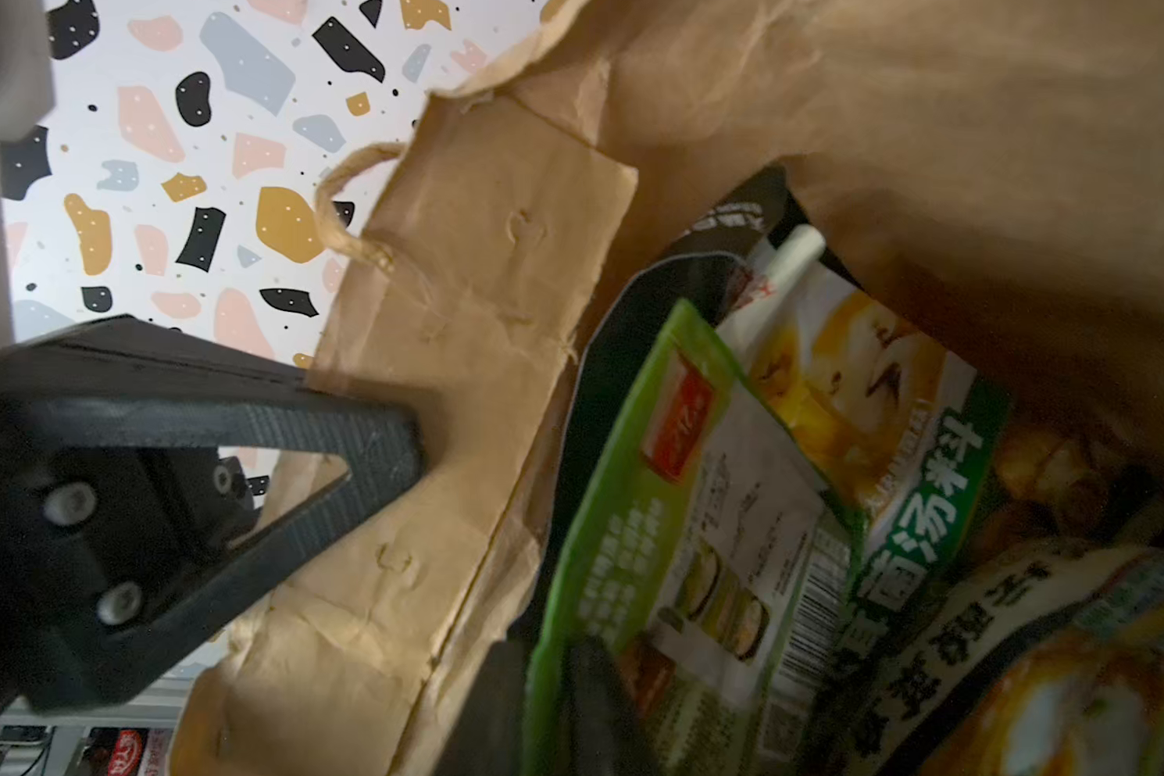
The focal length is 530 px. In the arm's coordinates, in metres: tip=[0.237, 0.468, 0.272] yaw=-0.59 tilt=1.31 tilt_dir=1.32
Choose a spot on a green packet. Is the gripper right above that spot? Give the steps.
Green packet: at (685, 548)
Spot straight below the gripper: (682, 691)
Gap right in the picture ≈ 0.016 m
Gap up in the picture ≈ 0.021 m
Picture right, in the arm's axes = (cos(yaw), sin(yaw)) = (cos(-0.59), sin(-0.59)) = (0.831, -0.556)
Picture up, in the arm's axes = (-sin(yaw), cos(yaw)) = (0.556, 0.831)
Move = gap right × picture right + gap up × picture up = 0.016 × (0.831, -0.556) + 0.021 × (0.556, 0.831) = (0.025, 0.009) m
New position = tip + move = (0.237, 0.468) + (0.025, 0.009) = (0.262, 0.477) m
Length of the move = √(0.025² + 0.009²) = 0.027 m
Lined up (within 0.02 m)? 0.027 ≥ 0.02, so no
